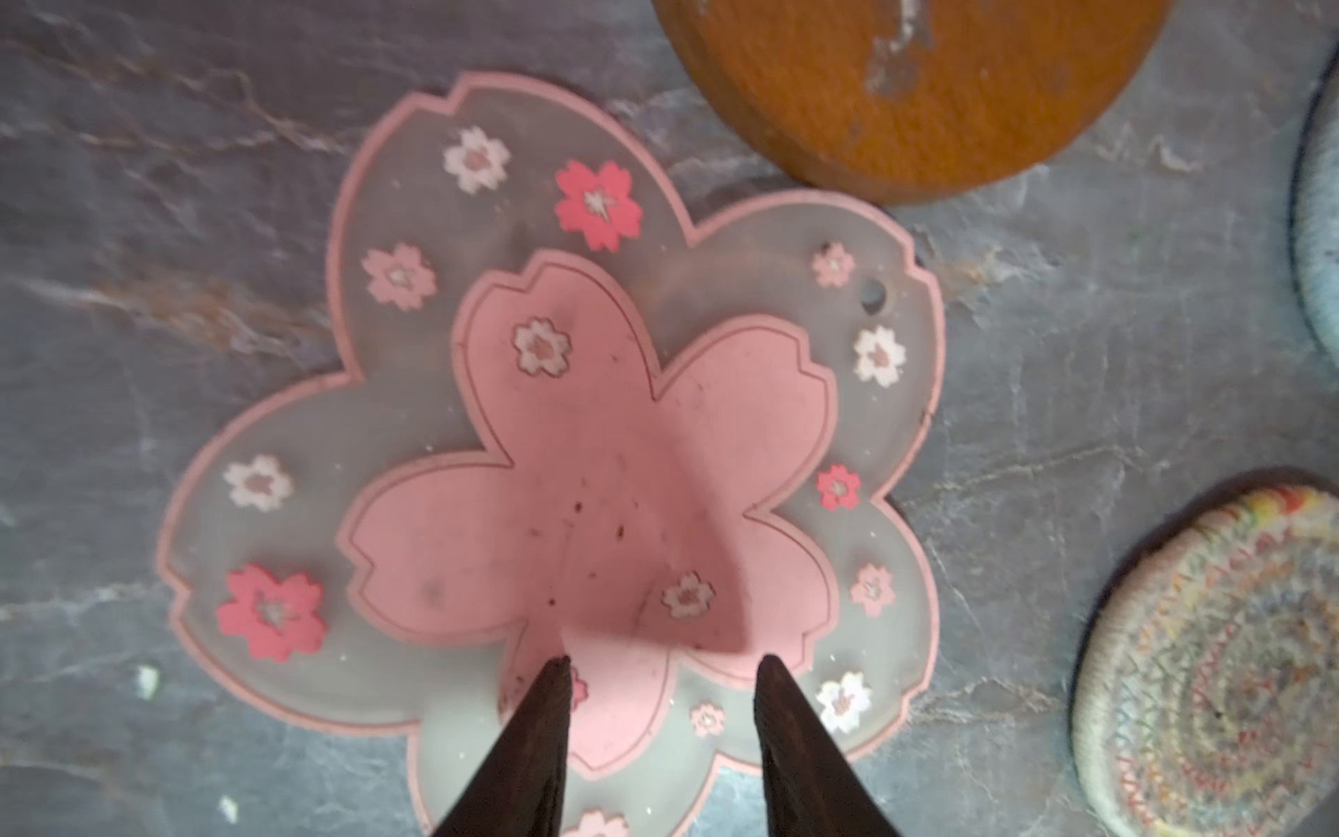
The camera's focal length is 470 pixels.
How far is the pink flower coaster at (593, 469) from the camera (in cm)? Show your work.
Physical size ≈ 14.5 cm
Edge pixels: (298, 384), (937, 624)
Size in the image = sqrt((937 - 298)^2 + (624 - 384)^2) = 683 px
Distance = focal length * physical size / size in the image = 470 * 14.5 / 683 = 10.0 cm
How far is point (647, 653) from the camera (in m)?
0.10
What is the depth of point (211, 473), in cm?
8.3
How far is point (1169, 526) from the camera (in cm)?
12.4
